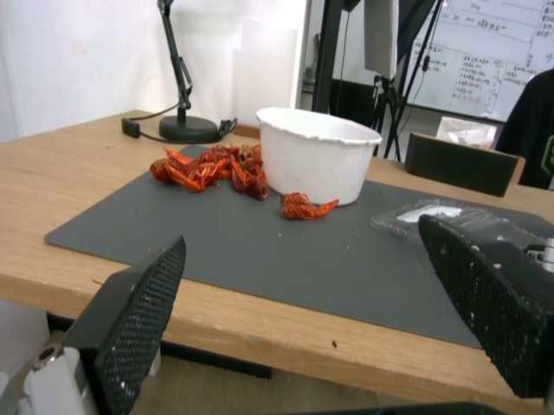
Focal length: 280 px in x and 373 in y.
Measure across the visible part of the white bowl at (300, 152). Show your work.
Real size ≈ 18.2 cm
Opposite edges: (261, 142), (366, 171)
Size in pixels = √((366 − 261)² + (171 − 142)²) = 109 px
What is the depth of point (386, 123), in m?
2.425
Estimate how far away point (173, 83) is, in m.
0.841
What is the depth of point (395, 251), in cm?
37.9
